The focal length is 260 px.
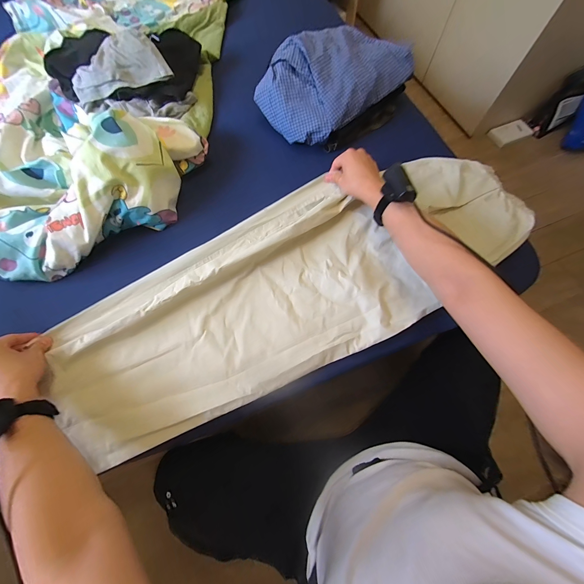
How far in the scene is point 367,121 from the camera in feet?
2.250

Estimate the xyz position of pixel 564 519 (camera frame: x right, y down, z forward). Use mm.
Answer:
(214, 179, 206)

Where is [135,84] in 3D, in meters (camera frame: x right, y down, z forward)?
(-0.377, -0.498, 0.628)

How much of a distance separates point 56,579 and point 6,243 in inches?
20.87

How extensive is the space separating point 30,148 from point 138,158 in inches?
14.32

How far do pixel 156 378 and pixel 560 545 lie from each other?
50.8 centimetres

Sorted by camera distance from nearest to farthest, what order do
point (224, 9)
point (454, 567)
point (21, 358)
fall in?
1. point (454, 567)
2. point (21, 358)
3. point (224, 9)

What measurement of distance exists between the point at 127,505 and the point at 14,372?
59.1 centimetres

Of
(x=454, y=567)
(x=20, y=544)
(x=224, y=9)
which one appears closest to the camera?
(x=454, y=567)

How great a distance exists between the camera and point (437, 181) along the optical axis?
0.598 m

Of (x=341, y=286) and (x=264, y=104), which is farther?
(x=264, y=104)

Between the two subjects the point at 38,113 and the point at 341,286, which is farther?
the point at 38,113

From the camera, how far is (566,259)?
104.3 cm

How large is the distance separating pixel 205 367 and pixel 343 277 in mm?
304

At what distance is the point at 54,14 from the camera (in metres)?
0.802

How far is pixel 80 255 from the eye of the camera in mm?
514

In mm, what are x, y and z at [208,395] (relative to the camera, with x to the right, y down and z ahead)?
(-143, 176, 447)

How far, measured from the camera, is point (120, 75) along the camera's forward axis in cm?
61.7

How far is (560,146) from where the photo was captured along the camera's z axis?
1256mm

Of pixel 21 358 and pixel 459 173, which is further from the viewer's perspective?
pixel 459 173

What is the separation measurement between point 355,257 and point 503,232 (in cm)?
31.8

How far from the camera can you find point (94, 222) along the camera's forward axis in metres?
0.494

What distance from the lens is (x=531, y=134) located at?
1269 millimetres
